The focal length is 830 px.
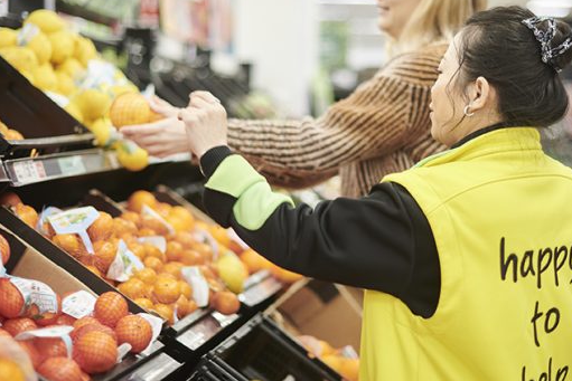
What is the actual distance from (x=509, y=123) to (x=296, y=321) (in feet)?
6.16

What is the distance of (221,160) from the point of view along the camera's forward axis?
1.68 m

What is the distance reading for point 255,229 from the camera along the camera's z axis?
1.60 meters

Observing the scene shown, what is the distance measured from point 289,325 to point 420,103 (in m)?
1.26

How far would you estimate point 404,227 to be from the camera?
151cm

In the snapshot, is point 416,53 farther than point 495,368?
Yes

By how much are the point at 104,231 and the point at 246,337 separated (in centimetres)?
54

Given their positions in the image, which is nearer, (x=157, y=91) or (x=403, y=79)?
(x=403, y=79)

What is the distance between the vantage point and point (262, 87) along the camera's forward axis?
9011 millimetres

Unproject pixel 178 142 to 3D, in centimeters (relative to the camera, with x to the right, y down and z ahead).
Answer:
(-29, -13, 224)

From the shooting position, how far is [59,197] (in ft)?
8.49

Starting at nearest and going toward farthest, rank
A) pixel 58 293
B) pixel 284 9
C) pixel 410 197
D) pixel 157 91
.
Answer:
pixel 410 197
pixel 58 293
pixel 157 91
pixel 284 9

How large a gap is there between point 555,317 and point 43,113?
155cm

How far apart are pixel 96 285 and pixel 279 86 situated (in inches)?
284

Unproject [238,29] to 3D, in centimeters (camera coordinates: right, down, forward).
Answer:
(-52, -178, 912)

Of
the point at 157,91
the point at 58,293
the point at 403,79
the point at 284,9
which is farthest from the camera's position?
the point at 284,9

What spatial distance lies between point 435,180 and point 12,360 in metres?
0.79

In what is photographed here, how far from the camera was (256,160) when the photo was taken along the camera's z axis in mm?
2565

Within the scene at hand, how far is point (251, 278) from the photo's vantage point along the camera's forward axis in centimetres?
284

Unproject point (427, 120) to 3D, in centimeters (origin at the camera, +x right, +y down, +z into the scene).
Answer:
(41, -21, 242)

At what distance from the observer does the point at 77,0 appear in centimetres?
327

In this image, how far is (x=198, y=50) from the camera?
5.96m

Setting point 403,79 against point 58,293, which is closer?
point 58,293
